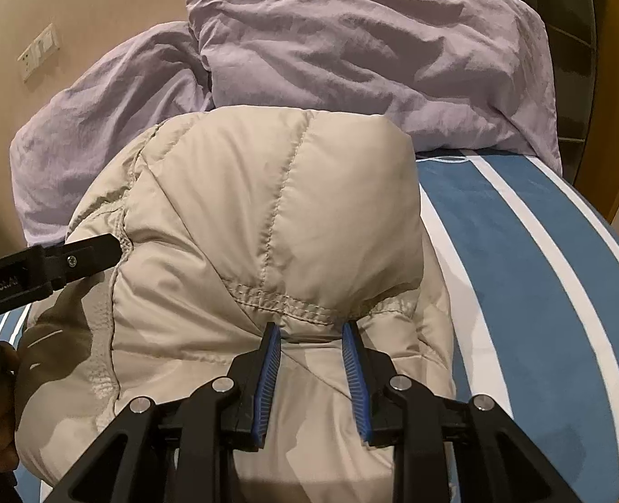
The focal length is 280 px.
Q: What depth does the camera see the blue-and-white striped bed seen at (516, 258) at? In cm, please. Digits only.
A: 22.1
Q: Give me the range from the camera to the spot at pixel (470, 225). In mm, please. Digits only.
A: 266
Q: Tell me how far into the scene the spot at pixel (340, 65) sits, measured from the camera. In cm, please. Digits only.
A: 31.3
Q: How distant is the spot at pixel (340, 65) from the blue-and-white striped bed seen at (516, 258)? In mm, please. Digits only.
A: 316
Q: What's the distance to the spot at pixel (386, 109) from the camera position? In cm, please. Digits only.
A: 34.3
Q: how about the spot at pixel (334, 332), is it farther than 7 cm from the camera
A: yes
